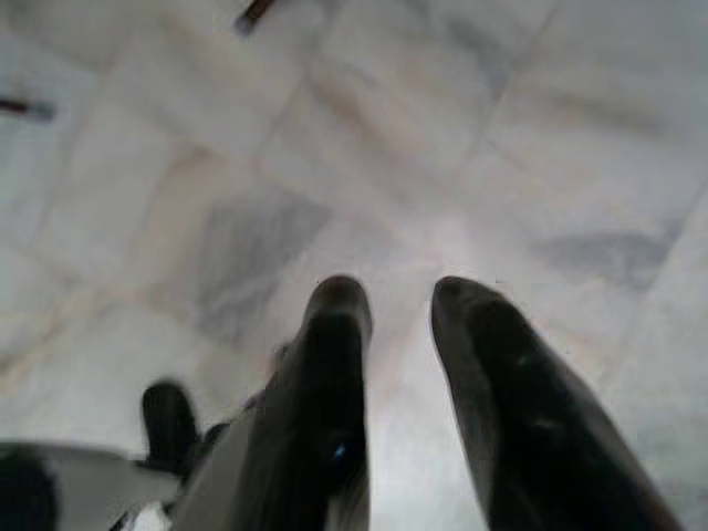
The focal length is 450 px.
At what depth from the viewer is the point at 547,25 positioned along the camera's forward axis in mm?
710

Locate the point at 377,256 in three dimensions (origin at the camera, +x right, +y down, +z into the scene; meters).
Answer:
(0.034, -0.008, 0.667)

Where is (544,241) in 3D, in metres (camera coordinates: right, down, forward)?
(0.284, -0.030, 0.667)

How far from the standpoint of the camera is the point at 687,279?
662 mm

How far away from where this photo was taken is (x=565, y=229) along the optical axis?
0.669 m

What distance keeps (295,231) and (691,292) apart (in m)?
0.595

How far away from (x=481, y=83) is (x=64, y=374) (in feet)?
2.519

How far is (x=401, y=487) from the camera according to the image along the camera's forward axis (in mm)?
628

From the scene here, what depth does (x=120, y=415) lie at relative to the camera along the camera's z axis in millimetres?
653

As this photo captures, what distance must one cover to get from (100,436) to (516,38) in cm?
87.5

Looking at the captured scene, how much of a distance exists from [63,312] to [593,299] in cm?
79.1

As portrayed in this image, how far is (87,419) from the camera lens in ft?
2.144

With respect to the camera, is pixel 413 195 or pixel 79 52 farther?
pixel 79 52

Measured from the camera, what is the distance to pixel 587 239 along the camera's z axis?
26.30 inches

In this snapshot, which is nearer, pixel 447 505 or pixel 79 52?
pixel 447 505

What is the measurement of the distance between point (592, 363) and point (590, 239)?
18.3 cm

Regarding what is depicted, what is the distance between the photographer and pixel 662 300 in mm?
659

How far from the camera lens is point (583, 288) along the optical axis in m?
0.661

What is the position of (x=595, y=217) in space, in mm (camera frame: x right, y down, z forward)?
(363, -67, 672)

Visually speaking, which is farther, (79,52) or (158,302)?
(79,52)

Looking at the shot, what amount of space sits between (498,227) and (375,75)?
0.985 feet
